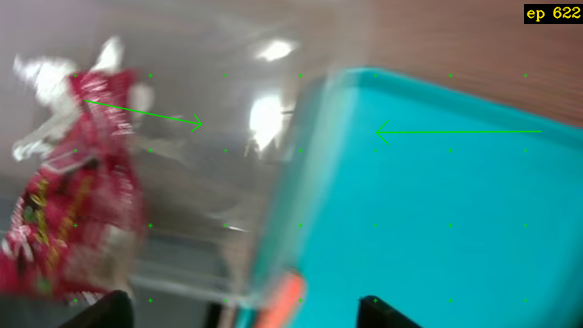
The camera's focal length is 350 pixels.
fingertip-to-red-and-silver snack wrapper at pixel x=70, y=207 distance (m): 0.146
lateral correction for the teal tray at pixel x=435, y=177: right
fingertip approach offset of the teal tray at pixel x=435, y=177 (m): 0.208
